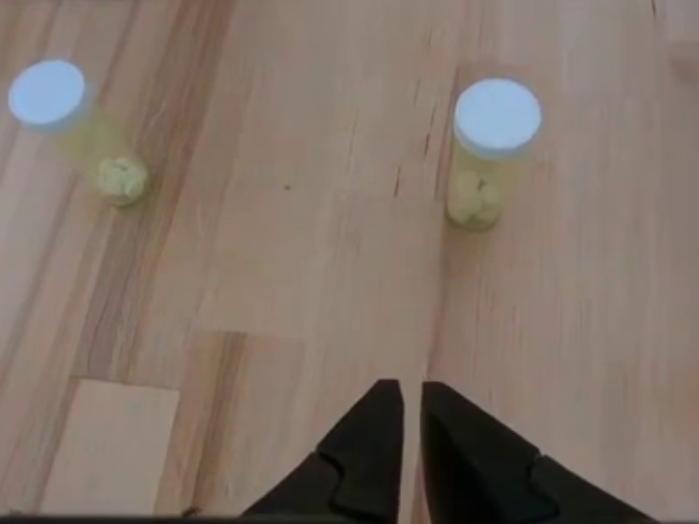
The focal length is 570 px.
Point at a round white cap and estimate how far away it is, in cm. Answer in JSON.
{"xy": [50, 97], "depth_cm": 18.8}
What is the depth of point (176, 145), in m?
0.252
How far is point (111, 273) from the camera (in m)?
0.236
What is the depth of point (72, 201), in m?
0.247
